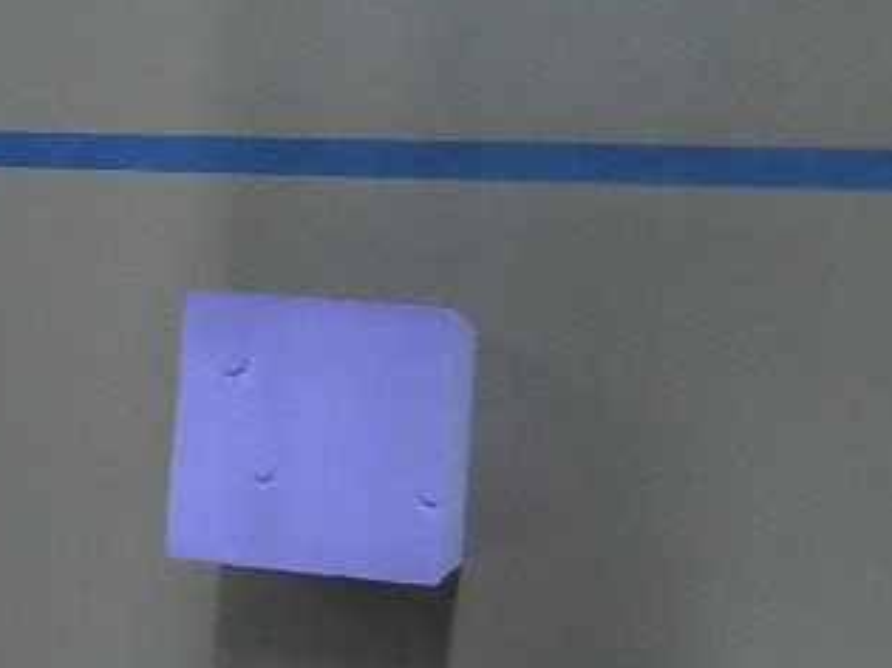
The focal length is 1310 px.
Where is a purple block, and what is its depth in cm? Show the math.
Location: (327, 409)
Opposite edges: (312, 569), (333, 301)
Apparent size = √((333 − 312)² + (569 − 301)²) = 269 px
Actual size ≈ 5.9 cm
Depth = focal length × actual size / apparent size = 1310 × 5.9 / 269 = 28.7 cm
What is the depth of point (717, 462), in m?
0.325
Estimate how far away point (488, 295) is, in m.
0.338
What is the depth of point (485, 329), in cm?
33.8
